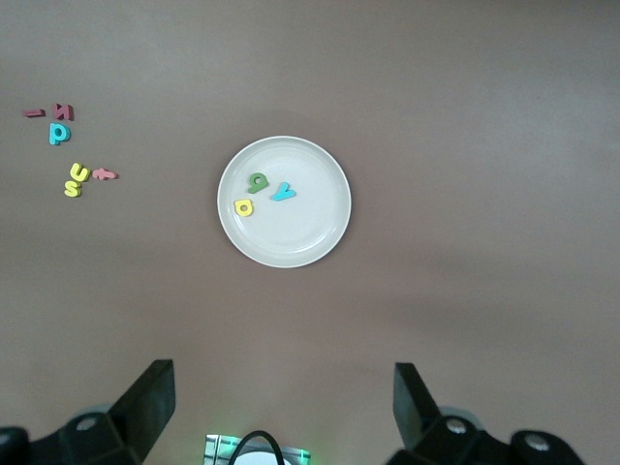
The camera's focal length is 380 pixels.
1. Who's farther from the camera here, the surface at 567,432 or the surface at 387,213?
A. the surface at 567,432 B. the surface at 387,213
A. the surface at 567,432
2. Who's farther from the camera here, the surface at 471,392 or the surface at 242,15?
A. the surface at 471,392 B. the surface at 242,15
A. the surface at 471,392
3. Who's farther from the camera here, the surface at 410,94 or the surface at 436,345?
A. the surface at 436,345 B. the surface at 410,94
A. the surface at 436,345
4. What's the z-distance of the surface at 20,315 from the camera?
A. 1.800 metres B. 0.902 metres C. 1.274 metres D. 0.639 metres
D. 0.639 metres
